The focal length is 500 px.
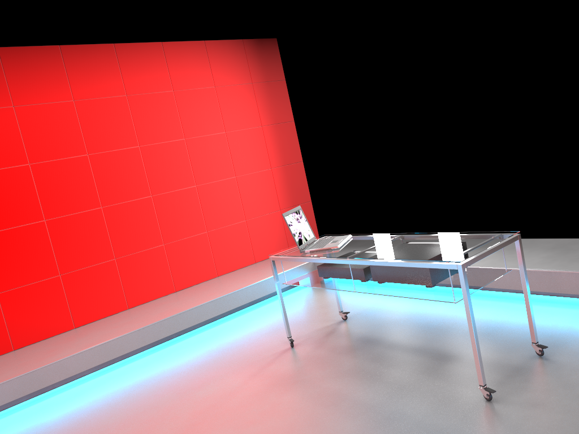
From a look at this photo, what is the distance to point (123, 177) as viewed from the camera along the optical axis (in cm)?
481

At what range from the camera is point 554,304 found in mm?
3330

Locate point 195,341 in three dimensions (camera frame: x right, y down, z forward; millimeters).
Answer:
(-785, 1041, 4205)

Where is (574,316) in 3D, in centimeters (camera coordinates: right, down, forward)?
(175, 61, 308)

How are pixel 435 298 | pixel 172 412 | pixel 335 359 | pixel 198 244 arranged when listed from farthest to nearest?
pixel 198 244 → pixel 335 359 → pixel 172 412 → pixel 435 298

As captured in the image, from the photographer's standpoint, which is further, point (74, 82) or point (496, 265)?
point (74, 82)

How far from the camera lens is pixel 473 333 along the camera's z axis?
7.71 feet

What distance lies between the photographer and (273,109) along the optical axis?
19.4ft

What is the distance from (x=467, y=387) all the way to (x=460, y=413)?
0.24 m

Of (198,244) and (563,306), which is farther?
(198,244)

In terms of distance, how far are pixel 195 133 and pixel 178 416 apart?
124 inches

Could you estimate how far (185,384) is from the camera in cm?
335

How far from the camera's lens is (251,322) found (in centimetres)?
438

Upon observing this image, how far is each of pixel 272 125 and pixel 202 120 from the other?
0.92 metres

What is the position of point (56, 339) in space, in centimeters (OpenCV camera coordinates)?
(-197, 104, 424)

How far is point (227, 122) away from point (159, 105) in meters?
0.78

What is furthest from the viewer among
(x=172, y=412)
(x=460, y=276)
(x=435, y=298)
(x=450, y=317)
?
(x=450, y=317)

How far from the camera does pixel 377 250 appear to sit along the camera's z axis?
2924 mm

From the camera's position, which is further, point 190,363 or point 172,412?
point 190,363

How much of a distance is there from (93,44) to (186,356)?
2.99 m

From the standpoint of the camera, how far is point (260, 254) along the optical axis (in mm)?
5725

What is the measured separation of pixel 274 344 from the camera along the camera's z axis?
3.72 metres

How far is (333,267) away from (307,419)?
1009 millimetres
